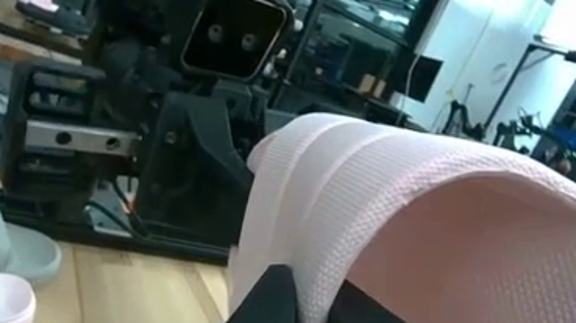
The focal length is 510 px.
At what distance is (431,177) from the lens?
9.5 centimetres

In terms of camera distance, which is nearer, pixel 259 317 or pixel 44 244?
pixel 259 317

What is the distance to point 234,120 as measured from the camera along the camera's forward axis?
0.240m

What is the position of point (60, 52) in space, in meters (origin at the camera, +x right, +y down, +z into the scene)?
(-0.654, -0.312, 1.450)

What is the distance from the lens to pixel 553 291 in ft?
0.443

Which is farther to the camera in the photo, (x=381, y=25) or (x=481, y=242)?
(x=381, y=25)

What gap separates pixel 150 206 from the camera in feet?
0.727

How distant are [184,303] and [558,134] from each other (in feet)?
15.755

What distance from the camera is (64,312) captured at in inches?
18.51

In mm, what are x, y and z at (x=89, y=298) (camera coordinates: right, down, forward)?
(-205, 142, 507)

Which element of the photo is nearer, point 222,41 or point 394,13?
point 222,41

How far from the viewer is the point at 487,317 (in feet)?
0.467

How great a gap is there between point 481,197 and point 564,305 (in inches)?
1.37

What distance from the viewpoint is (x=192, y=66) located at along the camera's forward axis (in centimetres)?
24.3

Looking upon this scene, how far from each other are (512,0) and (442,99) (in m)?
1.162

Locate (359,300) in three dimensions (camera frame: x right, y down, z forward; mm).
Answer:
(12, 24, 87)

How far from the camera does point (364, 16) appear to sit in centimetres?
537.6

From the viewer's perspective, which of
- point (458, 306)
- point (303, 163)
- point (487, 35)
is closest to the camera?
point (303, 163)

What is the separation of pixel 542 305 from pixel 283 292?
0.277 ft

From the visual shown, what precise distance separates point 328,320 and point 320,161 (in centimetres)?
4.2

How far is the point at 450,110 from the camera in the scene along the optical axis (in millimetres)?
4923

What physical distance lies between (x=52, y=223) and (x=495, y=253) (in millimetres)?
549

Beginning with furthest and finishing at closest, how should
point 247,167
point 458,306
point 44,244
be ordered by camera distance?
point 44,244 > point 247,167 > point 458,306
